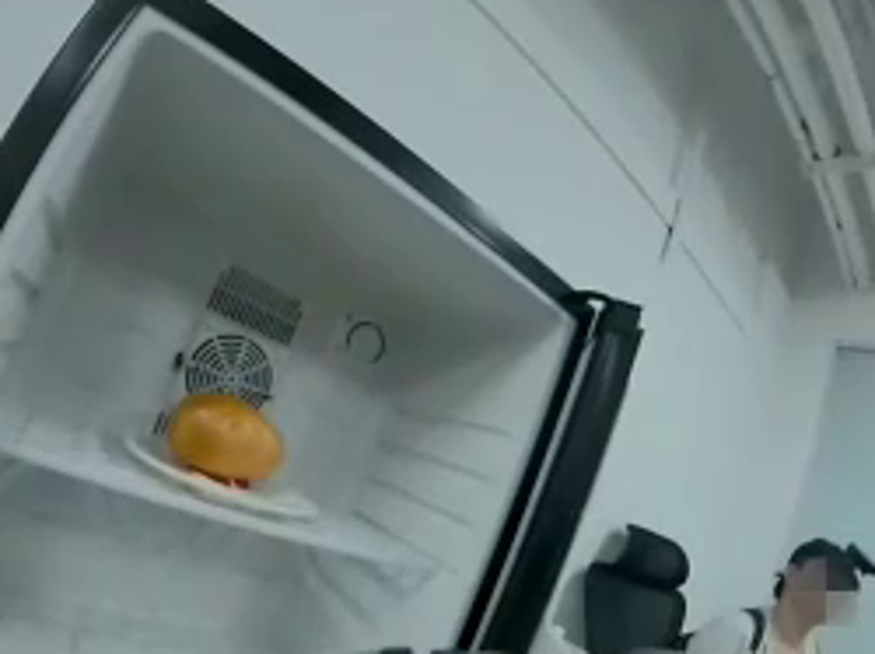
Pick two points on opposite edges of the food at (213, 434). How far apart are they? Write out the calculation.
Physical span ≈ 8.5 cm
Endpoints: (173, 419), (281, 460)
Span in pixels = √((281 − 173)² + (460 − 419)²) = 116 px
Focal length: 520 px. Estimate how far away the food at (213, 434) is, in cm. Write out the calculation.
Distance from the camera = focal length × physical span ÷ span in pixels = 520 × 8.5 ÷ 116 = 38.1 cm
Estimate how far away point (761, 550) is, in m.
2.232
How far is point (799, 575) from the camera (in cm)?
124.2
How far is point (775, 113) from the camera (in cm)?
220.0
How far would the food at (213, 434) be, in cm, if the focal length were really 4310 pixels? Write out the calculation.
Distance from the camera = focal length × physical span ÷ span in pixels = 4310 × 8.5 ÷ 116 = 315.8 cm
